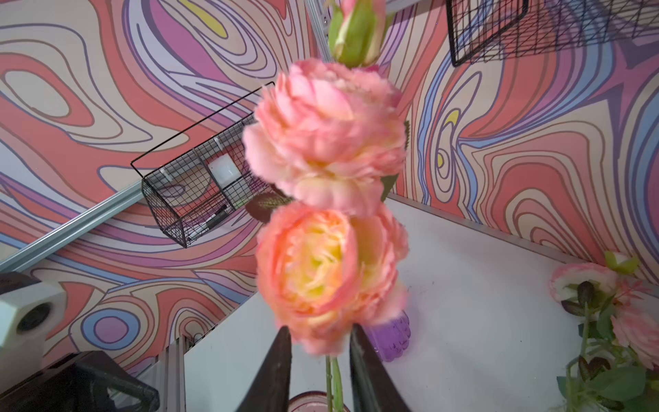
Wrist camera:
the spot at pixel <302, 120> distance from lens: 9 cm
the spot at pixel <112, 322> distance to camera: 56 cm
the spot at pixel <268, 129>/the spot at pixel <563, 381> farther from lens: the spot at pixel <563, 381>
which farther the spot at pixel <510, 336> or the spot at pixel <293, 132>: the spot at pixel <510, 336>
dist the spot at pixel <268, 129> to the spot at pixel <563, 381>: 47 cm
